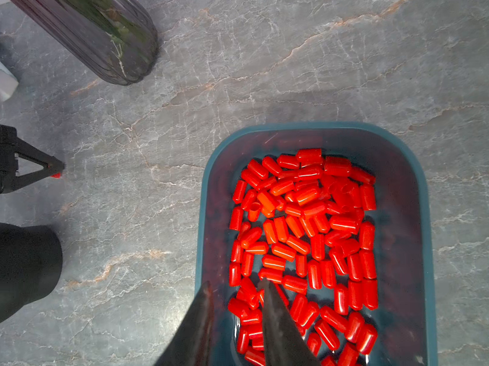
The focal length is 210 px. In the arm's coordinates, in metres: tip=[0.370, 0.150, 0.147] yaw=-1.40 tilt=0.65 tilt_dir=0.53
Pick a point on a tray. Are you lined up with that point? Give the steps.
Tray: pixel (425, 222)
Spot straight below the gripper: (266, 248)
Error right in the picture: about 0.111 m
Error up in the picture: about 0.031 m
Picture right, in the arm's axes = (cos(yaw), sin(yaw)) = (cos(-1.40), sin(-1.40)) = (0.170, -0.985)
Picture up, in the arm's axes = (-sin(yaw), cos(yaw)) = (0.985, 0.170)
Move = error right * picture right + error up * picture up = 0.111 * (0.170, -0.985) + 0.031 * (0.985, 0.170) = (0.049, -0.104) m
Target = tip + move = (0.370, 0.150) + (0.049, -0.104) = (0.419, 0.046) m
Distance to move = sqrt(0.049^2 + (-0.104)^2) = 0.115 m
Lined up (within 0.02 m)? 0.115 >= 0.02, so no
